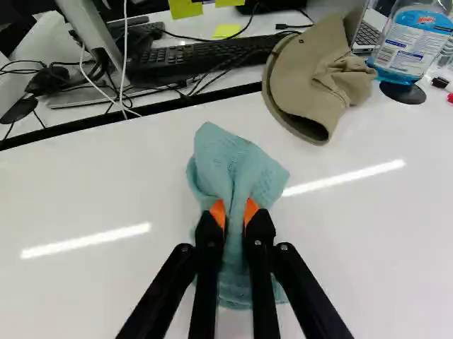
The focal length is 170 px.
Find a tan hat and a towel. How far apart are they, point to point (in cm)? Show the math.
Tan hat: pixel (313, 78), depth ≈ 32.3 cm
Towel: pixel (230, 169), depth ≈ 15.6 cm
Gap in the image plane ≈ 24.2 cm
Depth gap = 32.3 − 15.6 = 16.7 cm
Straight-line distance = √(gap in the image plane² + depth gap²) = √(24.2² + 16.7²) = 29.4 cm
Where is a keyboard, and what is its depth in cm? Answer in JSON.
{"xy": [172, 63], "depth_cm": 36.2}
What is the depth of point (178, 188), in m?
0.25
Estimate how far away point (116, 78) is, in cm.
34.5
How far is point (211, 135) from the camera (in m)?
0.17
